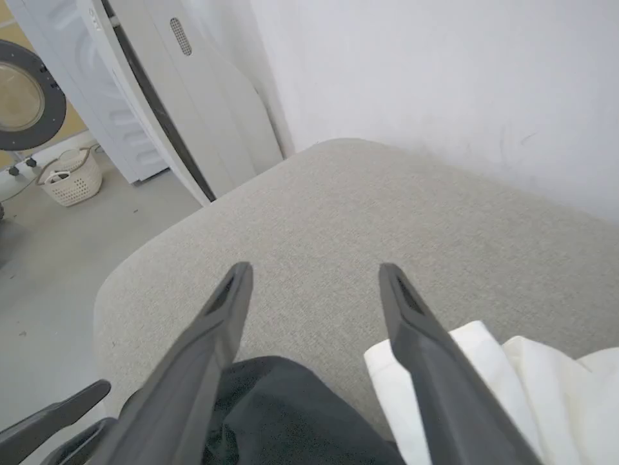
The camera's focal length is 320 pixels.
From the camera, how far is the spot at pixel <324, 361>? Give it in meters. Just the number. 0.242
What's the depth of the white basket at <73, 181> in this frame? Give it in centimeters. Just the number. 154.4
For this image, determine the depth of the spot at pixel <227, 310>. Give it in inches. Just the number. 3.4
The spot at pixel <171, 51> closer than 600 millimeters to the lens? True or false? False
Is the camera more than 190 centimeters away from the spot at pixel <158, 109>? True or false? False
